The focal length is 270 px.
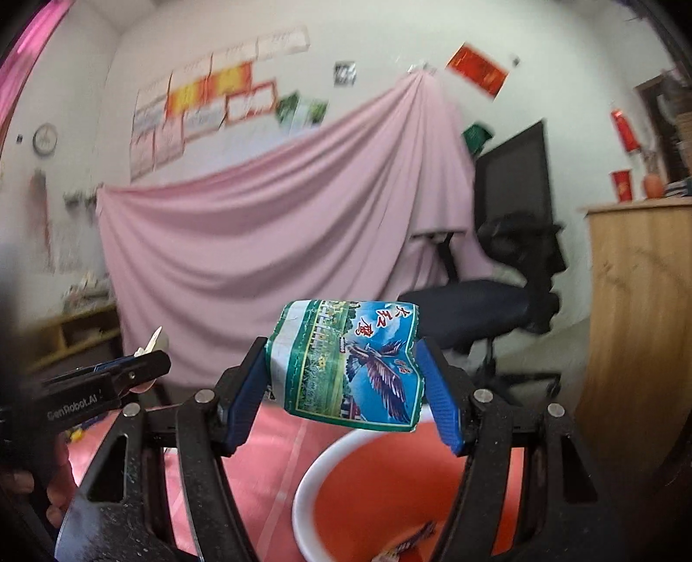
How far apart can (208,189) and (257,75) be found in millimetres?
659

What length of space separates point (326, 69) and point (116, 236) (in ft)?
4.410

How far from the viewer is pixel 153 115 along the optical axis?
1.002 m

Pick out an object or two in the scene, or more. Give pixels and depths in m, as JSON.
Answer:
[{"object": "snack wrapper", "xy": [346, 363], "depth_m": 0.104}]

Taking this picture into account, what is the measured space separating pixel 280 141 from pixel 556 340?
1728 mm

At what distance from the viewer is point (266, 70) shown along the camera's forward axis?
1001 millimetres

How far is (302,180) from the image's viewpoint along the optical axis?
1028mm

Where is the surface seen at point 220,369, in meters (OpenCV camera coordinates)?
(-0.560, 0.397, 1.057)

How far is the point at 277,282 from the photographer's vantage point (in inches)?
41.63

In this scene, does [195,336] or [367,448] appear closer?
[367,448]

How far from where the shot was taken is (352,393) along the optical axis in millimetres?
98

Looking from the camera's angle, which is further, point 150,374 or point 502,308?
point 502,308

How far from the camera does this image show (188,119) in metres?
1.019

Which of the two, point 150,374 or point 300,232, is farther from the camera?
point 300,232

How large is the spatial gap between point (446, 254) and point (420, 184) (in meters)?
0.311

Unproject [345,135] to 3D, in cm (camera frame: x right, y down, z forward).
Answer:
(0.1, -61.2, 101.1)

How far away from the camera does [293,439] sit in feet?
0.996

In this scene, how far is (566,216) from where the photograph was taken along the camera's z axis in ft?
3.623
